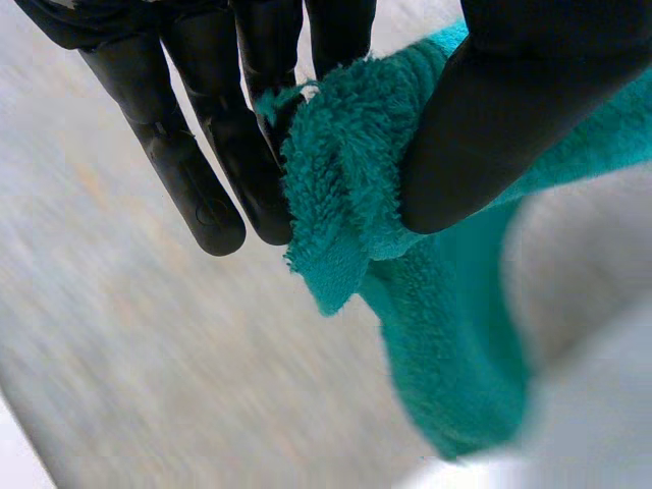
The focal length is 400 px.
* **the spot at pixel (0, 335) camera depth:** 0.535 m
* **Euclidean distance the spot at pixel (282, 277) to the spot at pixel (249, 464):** 0.247 m
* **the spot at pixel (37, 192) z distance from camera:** 0.551 m
